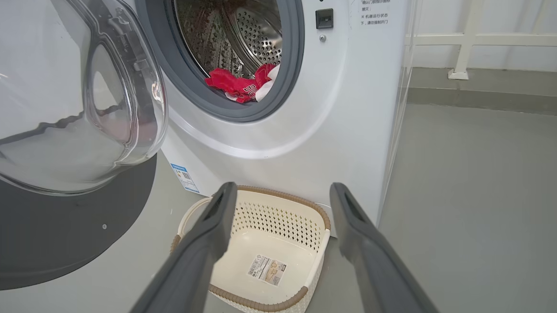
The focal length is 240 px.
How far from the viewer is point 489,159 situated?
63.7 cm

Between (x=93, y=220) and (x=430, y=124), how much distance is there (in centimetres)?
92.7

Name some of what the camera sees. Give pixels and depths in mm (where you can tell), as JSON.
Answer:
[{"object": "open door", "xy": [65, 98]}, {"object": "blue label", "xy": [185, 178], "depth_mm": 689}]

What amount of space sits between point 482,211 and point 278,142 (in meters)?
0.490

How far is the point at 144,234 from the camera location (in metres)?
0.653

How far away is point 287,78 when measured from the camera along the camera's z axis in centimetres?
35.2

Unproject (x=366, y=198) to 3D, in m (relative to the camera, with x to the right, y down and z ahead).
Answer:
(0.150, 0.071, 0.406)

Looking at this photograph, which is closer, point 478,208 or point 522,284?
point 522,284

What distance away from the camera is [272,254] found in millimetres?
531

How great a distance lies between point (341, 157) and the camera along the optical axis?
1.243 ft

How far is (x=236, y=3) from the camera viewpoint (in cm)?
58.2

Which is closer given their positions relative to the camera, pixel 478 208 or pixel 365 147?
pixel 365 147

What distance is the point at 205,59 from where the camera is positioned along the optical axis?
1.746ft

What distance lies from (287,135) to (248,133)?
91 millimetres

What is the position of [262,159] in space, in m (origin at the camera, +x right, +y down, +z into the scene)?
(-0.033, 0.007, 0.472)

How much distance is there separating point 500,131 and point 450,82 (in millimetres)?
249

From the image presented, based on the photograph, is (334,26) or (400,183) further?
(400,183)

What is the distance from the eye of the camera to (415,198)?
58.7cm
